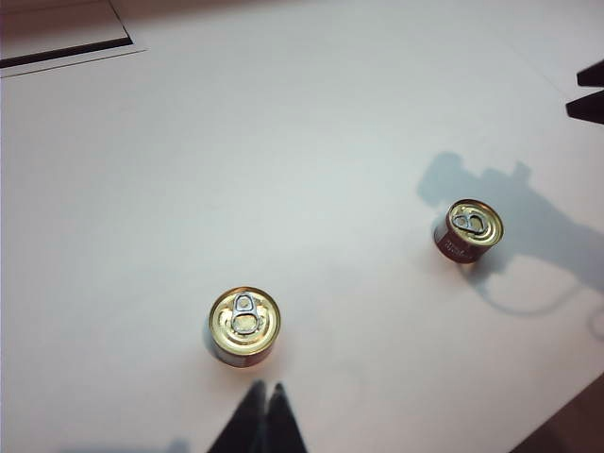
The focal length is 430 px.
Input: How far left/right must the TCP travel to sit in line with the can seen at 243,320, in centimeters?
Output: 3.7 left
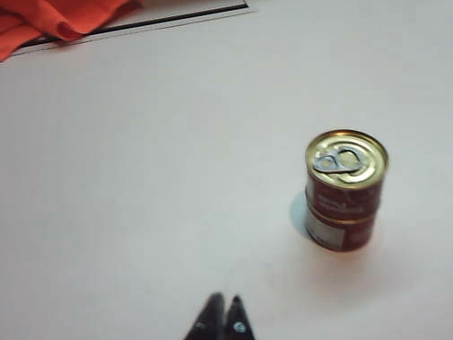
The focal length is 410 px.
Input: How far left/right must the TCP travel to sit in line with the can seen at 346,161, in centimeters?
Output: 6.0 right
